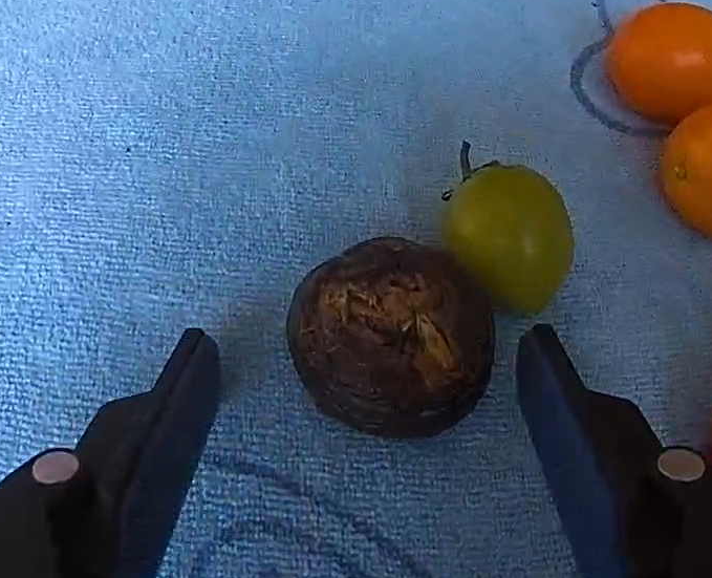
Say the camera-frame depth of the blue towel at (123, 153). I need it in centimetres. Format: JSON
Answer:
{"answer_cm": 15.8}
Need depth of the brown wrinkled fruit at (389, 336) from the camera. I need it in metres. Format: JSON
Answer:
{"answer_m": 0.115}
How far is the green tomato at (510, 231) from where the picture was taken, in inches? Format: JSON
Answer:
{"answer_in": 5.0}
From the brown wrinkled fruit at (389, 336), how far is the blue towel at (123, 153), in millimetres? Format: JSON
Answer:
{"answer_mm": 90}
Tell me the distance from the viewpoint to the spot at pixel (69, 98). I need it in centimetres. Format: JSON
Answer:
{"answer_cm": 16.6}
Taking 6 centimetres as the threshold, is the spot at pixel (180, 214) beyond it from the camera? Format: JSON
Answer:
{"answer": true}
